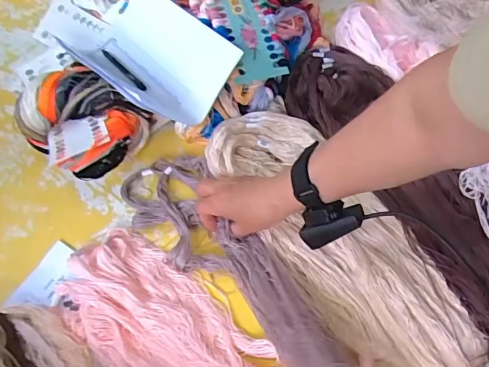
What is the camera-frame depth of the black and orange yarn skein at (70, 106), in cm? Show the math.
Edges: (26, 85), (128, 157)
Actual span across the line of sight ≈ 18.0 cm
Span in pixels = √((128 − 26)² + (157 − 85)²) = 125 px
Focal length ≈ 430 px
Depth = focal length × actual span / span in pixels = 430 × 18.0 / 125 = 61.9 cm
